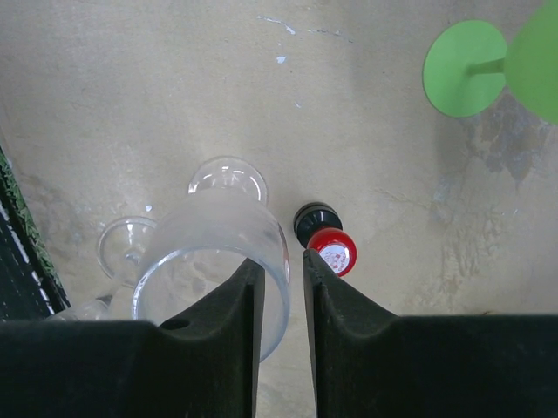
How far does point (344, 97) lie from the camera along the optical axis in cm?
28.0

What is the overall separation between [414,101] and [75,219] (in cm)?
30.5

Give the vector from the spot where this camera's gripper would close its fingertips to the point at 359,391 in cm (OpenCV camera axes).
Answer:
(1.1, 0.8, -10.4)

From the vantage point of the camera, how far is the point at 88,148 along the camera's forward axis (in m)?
0.27

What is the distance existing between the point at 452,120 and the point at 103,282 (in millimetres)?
344

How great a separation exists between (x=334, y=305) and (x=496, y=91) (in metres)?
0.29

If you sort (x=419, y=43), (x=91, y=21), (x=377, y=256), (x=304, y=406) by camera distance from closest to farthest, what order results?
(x=91, y=21), (x=419, y=43), (x=377, y=256), (x=304, y=406)

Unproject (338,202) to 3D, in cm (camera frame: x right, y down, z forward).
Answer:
(4.8, -1.0, 30.8)

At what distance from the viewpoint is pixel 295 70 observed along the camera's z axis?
10.63 inches

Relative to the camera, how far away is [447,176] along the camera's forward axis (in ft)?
1.02

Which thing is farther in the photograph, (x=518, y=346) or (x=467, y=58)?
(x=467, y=58)

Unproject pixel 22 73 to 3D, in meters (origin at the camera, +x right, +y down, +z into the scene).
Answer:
(-0.197, -0.105, 0.253)

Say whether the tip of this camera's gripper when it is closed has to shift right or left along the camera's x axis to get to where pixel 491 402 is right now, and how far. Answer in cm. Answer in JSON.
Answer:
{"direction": "right", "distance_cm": 1.9}

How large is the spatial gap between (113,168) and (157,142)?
4.3cm

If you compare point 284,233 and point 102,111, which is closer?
point 102,111

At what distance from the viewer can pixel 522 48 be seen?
179 mm

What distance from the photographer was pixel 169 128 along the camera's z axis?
27.5cm

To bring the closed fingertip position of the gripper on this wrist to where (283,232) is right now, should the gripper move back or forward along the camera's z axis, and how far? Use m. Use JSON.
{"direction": "forward", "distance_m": 0.162}

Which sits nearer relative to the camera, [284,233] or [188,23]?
[188,23]

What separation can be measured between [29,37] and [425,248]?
1.216 feet

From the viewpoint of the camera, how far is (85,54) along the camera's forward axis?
9.95 inches

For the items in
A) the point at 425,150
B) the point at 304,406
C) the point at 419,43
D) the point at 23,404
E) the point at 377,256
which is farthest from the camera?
the point at 304,406

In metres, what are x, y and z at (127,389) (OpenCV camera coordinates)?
(-0.014, 0.016, 0.030)

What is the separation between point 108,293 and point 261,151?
19.3 cm

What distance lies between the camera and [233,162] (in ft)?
0.94

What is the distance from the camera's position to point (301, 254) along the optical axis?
0.32 metres

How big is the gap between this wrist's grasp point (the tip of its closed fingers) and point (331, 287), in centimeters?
5.5
